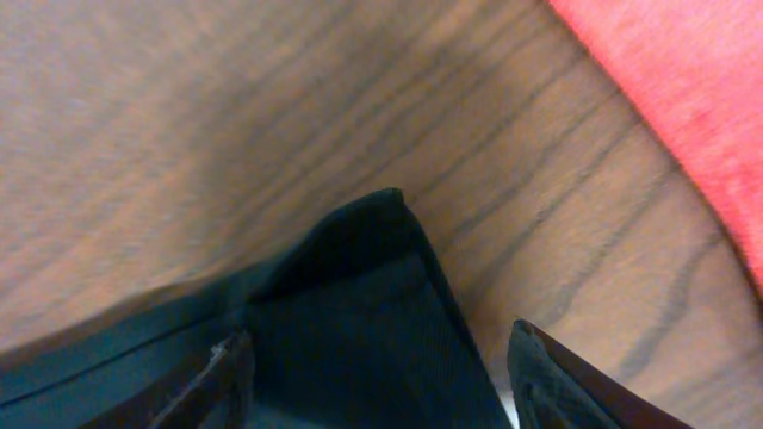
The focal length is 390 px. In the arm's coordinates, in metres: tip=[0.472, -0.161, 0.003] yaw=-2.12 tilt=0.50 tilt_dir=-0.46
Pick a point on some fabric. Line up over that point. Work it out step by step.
Fabric: pixel (676, 48)
Spot straight below the gripper: (378, 345)
Gap right in the picture ≈ 0.071 m
Gap up in the picture ≈ 0.074 m
Picture right, in the arm's axes = (cos(yaw), sin(yaw)) = (cos(-2.12), sin(-2.12)) = (-0.522, -0.853)
Picture up, in the arm's axes = (-sin(yaw), cos(yaw)) = (0.853, -0.522)
Move = gap right · picture right + gap up · picture up = 0.071 · (-0.522, -0.853) + 0.074 · (0.853, -0.522) = (0.026, -0.099) m
Goal = tip + move = (0.472, -0.161) + (0.026, -0.099) = (0.498, -0.260) m
Length of the move = √(0.026² + (-0.099)²) = 0.102 m
Lined up before the move (within 0.02 m)? 0.102 ≥ 0.02, so no
